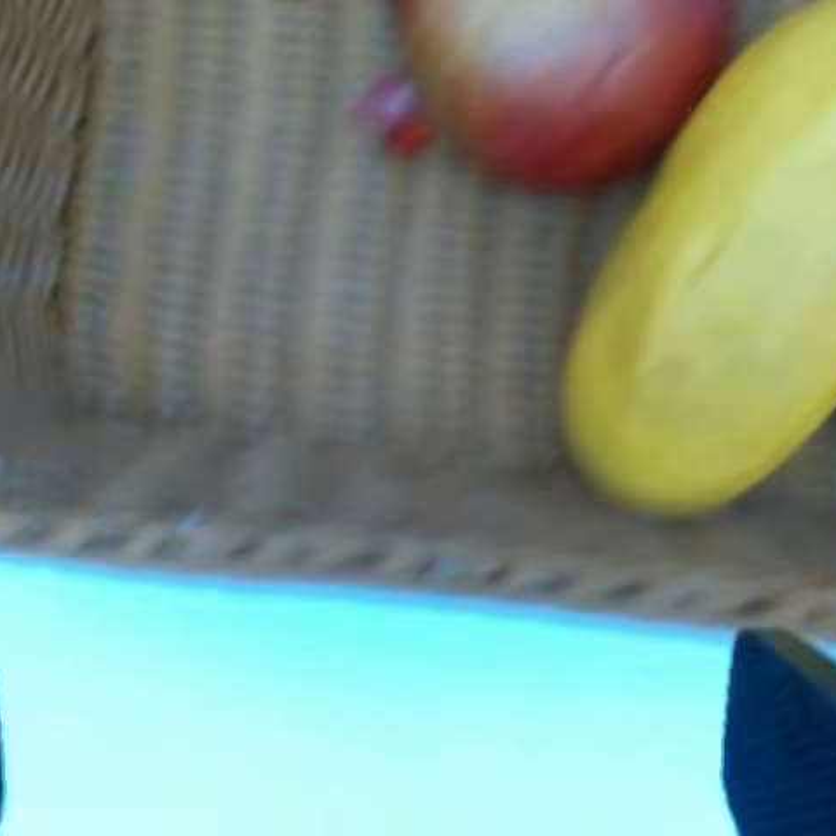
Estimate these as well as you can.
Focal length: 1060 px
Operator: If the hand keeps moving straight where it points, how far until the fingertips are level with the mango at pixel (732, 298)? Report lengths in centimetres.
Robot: Approx. 11.3 cm.
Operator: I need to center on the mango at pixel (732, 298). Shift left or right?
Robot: Pretty sure it's right.
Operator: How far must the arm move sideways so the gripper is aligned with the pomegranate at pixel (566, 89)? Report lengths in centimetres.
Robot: 5.5 cm right or so.
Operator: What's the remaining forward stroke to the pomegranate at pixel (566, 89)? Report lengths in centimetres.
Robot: Roughly 15.2 cm ahead of the tips.
